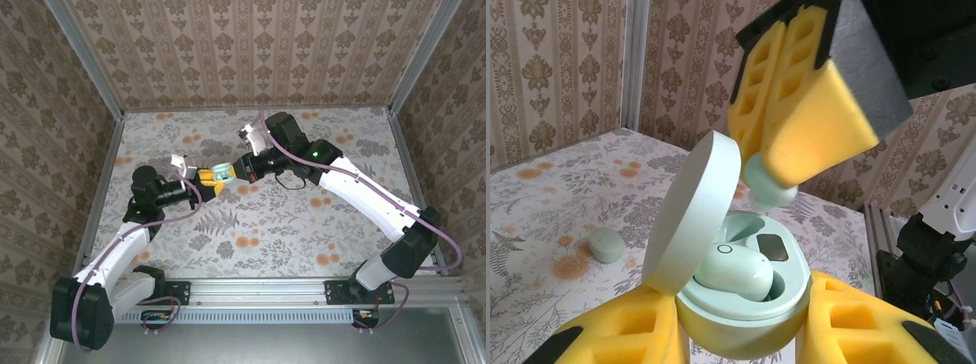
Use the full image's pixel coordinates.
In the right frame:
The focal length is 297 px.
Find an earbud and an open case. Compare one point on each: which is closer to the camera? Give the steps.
Earbud: pixel (769, 191), depth ≈ 10.2 cm
Open case: pixel (752, 318), depth ≈ 6.7 cm
Comparison: 6.7 < 10.2
Answer: open case
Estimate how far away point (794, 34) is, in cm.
10.8
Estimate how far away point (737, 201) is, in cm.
65.0
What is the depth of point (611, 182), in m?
0.600
